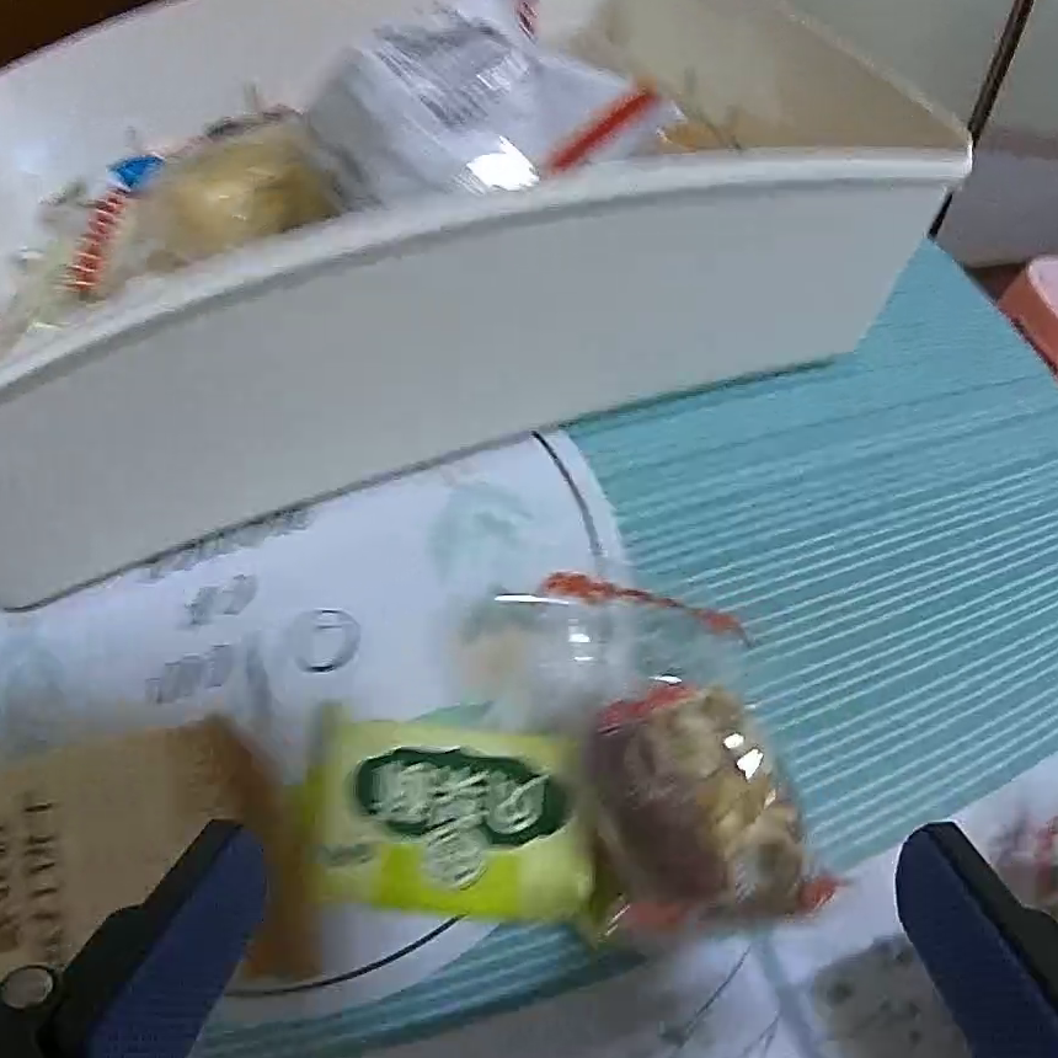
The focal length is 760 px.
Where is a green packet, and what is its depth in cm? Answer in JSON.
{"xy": [425, 816], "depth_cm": 14.8}
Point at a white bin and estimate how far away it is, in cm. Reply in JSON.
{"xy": [315, 361], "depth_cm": 15.2}
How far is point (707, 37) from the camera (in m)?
0.241
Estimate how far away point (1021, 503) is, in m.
0.214
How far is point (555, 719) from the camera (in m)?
0.177
